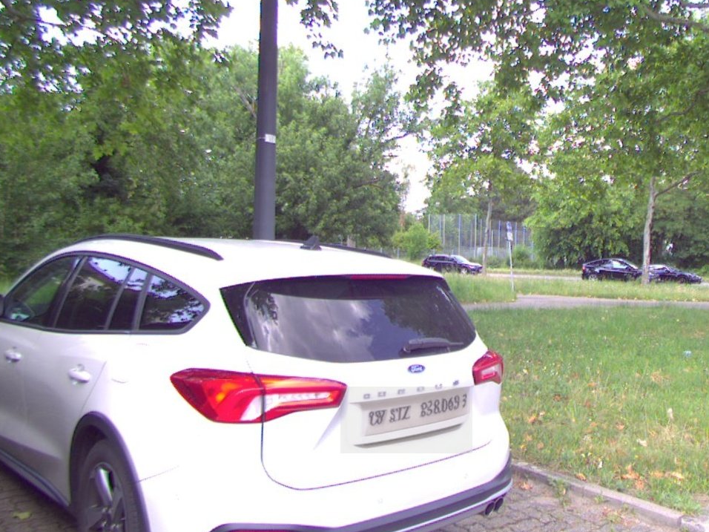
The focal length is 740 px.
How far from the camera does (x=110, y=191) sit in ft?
77.8

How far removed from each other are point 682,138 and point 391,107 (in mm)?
14547

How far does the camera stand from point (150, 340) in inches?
129

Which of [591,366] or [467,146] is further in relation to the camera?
[467,146]

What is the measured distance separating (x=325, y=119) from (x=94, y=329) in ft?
84.3

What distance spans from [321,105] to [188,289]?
26204 millimetres

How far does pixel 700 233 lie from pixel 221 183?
4596 cm

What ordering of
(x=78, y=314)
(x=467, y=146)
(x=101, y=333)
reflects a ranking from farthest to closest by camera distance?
(x=467, y=146) → (x=78, y=314) → (x=101, y=333)

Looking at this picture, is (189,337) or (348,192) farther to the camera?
(348,192)

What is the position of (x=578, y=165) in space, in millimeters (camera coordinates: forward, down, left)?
(33901, -4632, -10632)

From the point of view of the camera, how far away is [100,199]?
74.3ft

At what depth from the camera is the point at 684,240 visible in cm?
6090

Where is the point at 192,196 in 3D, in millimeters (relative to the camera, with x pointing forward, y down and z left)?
(21834, -1897, 4570)

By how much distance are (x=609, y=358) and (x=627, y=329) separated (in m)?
3.29

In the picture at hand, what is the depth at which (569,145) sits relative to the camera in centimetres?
3572

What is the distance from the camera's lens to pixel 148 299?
3.38m

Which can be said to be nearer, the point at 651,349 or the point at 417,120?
the point at 651,349

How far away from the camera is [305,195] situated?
25.2 metres

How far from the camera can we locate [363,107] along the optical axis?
2743 cm

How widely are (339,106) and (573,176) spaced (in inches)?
470

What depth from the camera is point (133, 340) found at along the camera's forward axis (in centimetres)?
334

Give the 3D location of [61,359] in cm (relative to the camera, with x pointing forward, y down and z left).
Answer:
(380, 44, 141)

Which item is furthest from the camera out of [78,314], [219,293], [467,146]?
[467,146]
